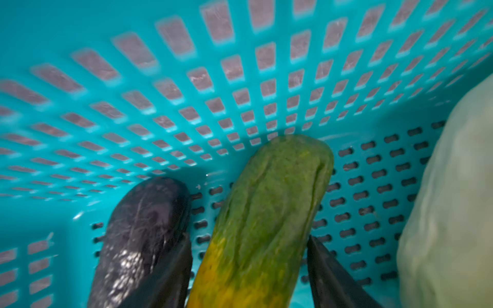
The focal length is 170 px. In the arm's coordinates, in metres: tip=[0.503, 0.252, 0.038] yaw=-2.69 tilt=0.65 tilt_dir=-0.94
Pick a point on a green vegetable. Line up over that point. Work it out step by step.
Green vegetable: at (247, 275)
Going straight down, the gripper lands at: (247, 247)
Error right in the image ≈ 0.003 m
Error up in the image ≈ -0.003 m
Image right, in the arm's axes = (cos(yaw), sin(yaw)) = (cos(-2.69), sin(-2.69)) = (-0.900, -0.436)
Image up, in the arm's axes = (-sin(yaw), cos(yaw)) = (0.436, -0.900)
Move = error right · image right + error up · image up = 0.003 · (-0.900, -0.436) + (-0.003) · (0.436, -0.900) = (-0.004, 0.001) m
Goal = tip + move = (0.503, 0.252) + (-0.004, 0.001) = (0.499, 0.253) m
Distance to move = √((-0.004)² + 0.001²) = 0.004 m
Lined up before the move (within 0.02 m)? 0.004 < 0.02, so yes
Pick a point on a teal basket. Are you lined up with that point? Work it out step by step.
Teal basket: at (142, 89)
Going straight down, the gripper lands at: (247, 247)
Error right in the image ≈ -0.024 m
Error up in the image ≈ 0.058 m
Image right, in the arm's axes = (cos(yaw), sin(yaw)) = (cos(-2.69), sin(-2.69)) = (-0.900, -0.436)
Image up, in the arm's axes = (-sin(yaw), cos(yaw)) = (0.436, -0.900)
Move = error right · image right + error up · image up = -0.024 · (-0.900, -0.436) + 0.058 · (0.436, -0.900) = (0.047, -0.042) m
Goal = tip + move = (0.503, 0.252) + (0.047, -0.042) = (0.550, 0.210) m
Distance to move = √(0.047² + (-0.042)²) = 0.063 m
Lined up (within 0.02 m)? 0.063 ≥ 0.02, so no
